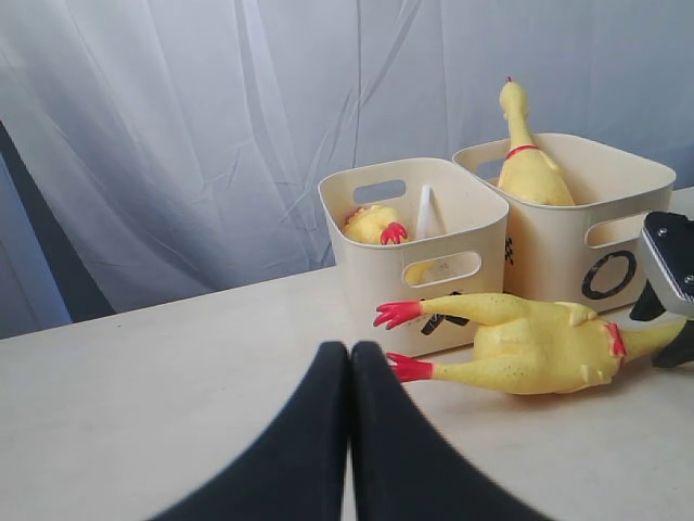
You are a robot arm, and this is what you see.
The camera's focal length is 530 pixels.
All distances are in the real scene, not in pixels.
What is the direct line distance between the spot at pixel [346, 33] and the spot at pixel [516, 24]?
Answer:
271 mm.
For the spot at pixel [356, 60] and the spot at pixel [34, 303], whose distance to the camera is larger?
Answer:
The spot at pixel [34, 303].
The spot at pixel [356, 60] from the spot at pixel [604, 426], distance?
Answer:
587 mm.
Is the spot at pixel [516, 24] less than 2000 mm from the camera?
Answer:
Yes.
